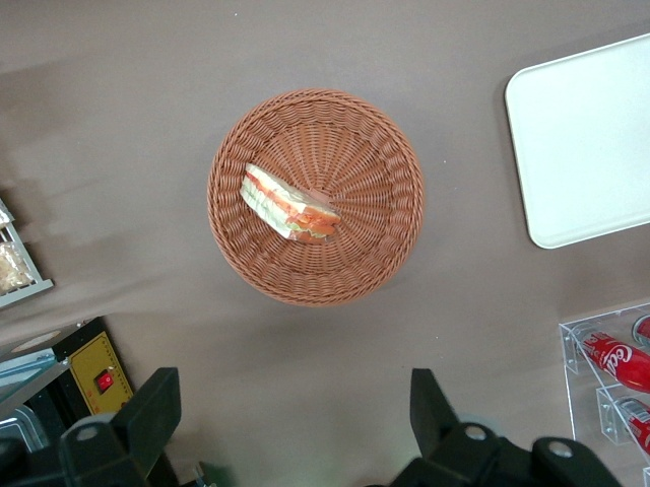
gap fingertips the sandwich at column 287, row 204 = 32.7 cm.
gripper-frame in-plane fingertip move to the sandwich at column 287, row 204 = Left 3.4 cm; up 5.3 cm.
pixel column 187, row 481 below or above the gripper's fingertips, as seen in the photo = Below.
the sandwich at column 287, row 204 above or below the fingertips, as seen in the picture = Above.
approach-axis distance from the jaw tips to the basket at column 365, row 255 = 42.2 cm.
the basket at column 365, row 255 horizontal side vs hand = Right.
